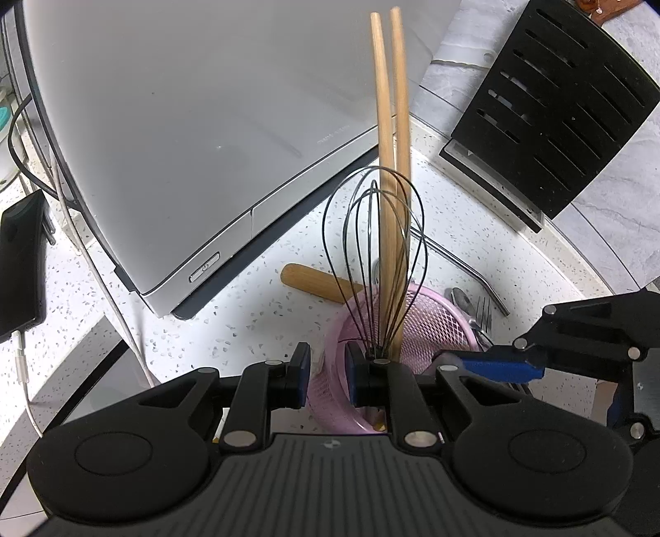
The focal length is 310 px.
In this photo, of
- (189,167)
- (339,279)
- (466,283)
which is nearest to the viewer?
(189,167)

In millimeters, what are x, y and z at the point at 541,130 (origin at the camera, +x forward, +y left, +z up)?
(239, -219, 151)

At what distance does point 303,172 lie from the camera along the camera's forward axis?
0.783 feet

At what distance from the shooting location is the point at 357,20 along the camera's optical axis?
5.33 inches

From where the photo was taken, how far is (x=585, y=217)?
11.84 inches

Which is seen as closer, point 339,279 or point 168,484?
point 168,484

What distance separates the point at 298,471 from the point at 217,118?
0.135 m

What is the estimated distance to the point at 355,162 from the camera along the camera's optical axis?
0.345 m

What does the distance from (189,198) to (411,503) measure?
155mm

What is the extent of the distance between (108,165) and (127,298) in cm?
16.7

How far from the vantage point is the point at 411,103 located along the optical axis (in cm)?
36.1

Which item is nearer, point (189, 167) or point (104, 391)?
point (189, 167)

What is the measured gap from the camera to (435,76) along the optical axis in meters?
0.314

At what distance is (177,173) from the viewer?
0.123m

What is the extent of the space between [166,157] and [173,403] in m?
0.096

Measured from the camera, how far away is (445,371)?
0.300 ft

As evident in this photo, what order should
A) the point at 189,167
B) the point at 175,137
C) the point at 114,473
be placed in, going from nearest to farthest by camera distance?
the point at 114,473
the point at 175,137
the point at 189,167

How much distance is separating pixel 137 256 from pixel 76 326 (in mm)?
141

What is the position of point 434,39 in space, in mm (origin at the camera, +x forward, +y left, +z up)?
(245, -111, 255)

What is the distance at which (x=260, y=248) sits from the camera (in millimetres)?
265

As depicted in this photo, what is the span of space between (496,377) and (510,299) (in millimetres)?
220

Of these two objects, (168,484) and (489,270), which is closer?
(168,484)

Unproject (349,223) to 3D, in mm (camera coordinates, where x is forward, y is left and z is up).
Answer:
(305, -19, 52)
